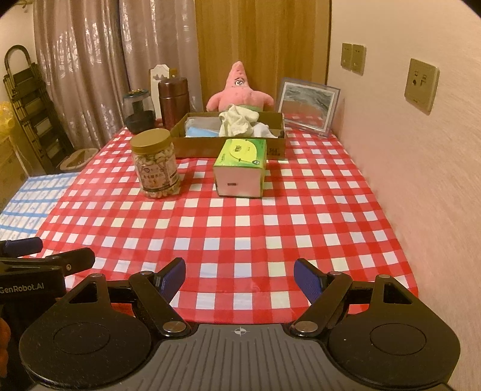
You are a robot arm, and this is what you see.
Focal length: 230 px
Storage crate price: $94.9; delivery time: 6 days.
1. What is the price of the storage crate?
It costs $94.9.
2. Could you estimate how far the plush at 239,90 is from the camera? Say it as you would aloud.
six hundred ninety millimetres
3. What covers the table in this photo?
The table is covered with a red and white checkered tablecloth.
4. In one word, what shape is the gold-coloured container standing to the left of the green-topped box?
Cylindrical
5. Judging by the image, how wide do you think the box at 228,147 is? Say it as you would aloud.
one hundred millimetres
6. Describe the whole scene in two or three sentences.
A table with a checkered cloth stands beside a plain white wall, with curtains behind it. Several items are gathered at its far end, including a pink plush toy, a wooden box holding cloths, a green-topped box and some cylindrical containers. Black robot gripper parts are visible along the bottom and left edges.
